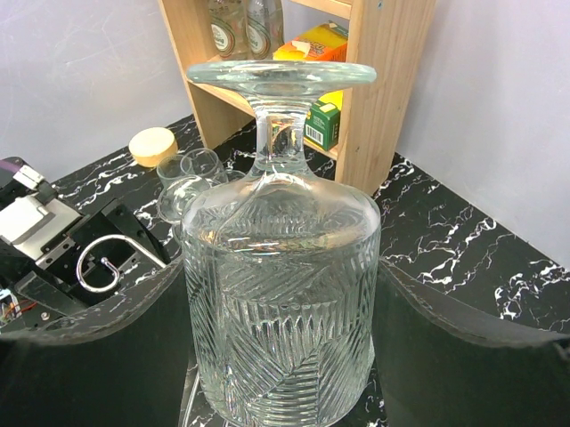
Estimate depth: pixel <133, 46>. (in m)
0.795 meters.
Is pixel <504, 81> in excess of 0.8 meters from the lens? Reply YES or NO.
NO.
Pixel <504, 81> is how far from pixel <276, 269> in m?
0.610 meters.
